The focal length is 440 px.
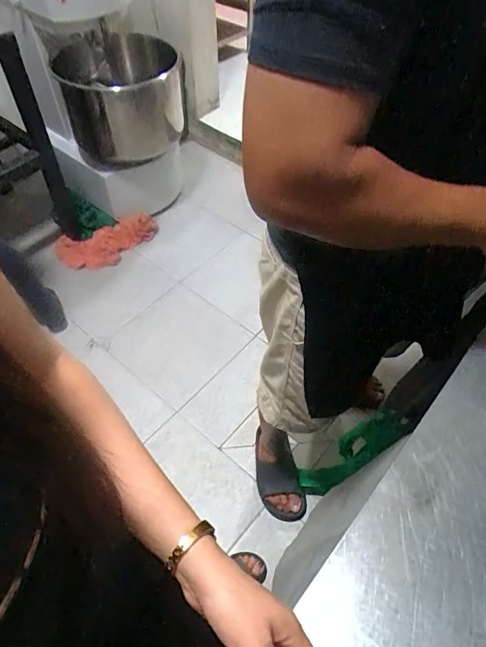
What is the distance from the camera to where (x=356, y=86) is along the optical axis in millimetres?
329

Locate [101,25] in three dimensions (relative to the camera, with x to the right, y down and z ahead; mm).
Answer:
(-500, -1056, 1547)

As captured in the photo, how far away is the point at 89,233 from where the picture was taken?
5.959ft

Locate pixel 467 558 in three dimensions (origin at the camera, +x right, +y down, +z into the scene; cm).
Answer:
(22.0, 23.0, 42.8)

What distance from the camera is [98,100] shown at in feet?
5.382

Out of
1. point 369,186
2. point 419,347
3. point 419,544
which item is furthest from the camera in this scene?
point 419,347

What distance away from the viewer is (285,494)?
120.5 centimetres

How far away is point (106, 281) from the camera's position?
1.707 meters

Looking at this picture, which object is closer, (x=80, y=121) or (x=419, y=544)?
(x=419, y=544)

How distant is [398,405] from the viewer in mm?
1198

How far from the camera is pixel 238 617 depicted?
1.040 feet

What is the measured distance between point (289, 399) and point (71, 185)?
1523mm

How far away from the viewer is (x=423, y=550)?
429 mm

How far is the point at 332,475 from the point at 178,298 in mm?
825

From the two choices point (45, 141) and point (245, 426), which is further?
point (45, 141)

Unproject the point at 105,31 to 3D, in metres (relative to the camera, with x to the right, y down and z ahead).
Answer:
(-0.492, -1.046, 1.564)

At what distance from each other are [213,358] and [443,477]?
1.151 metres

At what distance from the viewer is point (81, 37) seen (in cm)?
158.1

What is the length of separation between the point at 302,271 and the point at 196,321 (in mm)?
888

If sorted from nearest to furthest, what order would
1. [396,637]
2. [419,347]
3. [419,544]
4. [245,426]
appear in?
[396,637]
[419,544]
[419,347]
[245,426]

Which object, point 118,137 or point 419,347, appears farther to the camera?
point 118,137

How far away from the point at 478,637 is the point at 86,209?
6.290 feet

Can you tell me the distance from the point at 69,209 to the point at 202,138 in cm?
95.0
